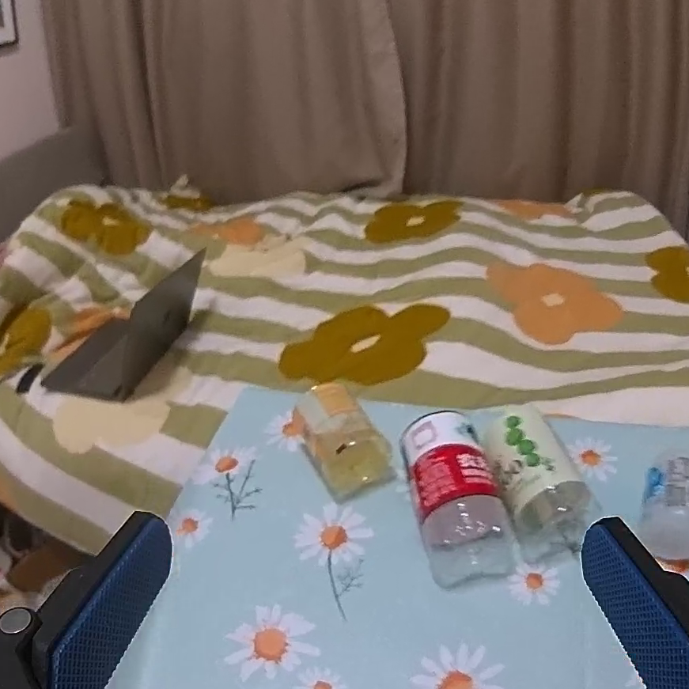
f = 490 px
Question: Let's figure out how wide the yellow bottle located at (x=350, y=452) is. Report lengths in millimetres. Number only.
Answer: 58

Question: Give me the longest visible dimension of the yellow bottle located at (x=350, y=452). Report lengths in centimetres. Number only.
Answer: 9.7

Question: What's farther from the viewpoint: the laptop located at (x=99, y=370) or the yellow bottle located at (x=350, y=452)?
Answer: laptop

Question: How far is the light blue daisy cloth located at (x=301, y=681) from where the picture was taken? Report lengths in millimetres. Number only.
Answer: 286

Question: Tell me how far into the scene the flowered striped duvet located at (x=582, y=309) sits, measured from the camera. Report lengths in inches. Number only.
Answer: 36.9

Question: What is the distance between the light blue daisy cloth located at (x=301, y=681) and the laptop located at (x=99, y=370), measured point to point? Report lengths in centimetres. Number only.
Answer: 79.0

